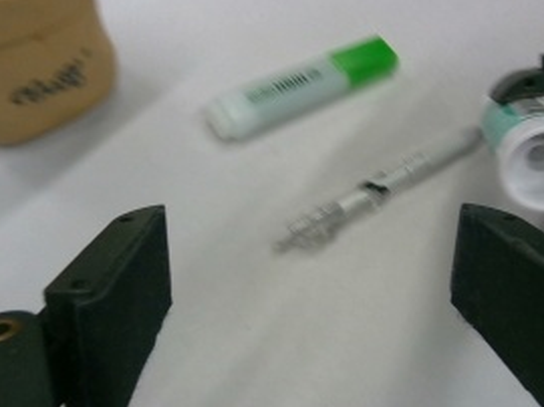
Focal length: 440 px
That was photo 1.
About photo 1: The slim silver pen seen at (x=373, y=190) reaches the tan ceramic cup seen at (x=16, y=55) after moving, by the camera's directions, 15.2cm to the left, 5.3cm up and 4.7cm back.
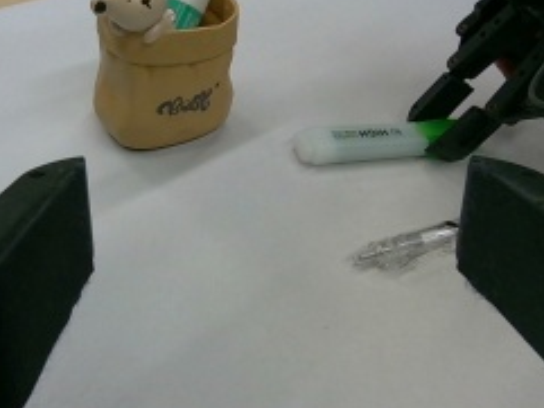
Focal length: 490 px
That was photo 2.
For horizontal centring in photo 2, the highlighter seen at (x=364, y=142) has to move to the left.
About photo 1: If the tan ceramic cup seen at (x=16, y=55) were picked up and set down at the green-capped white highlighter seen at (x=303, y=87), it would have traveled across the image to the right.
